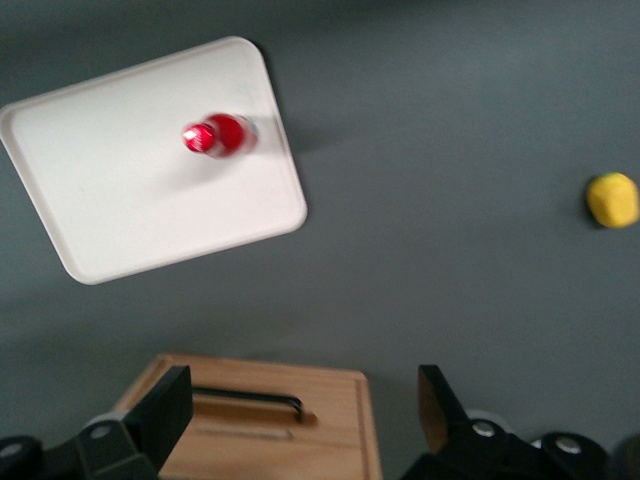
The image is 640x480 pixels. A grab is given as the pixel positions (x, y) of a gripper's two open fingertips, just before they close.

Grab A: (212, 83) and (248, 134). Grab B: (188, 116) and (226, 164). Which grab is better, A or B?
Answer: B

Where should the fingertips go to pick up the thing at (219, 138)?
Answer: [[212, 110], [220, 166]]

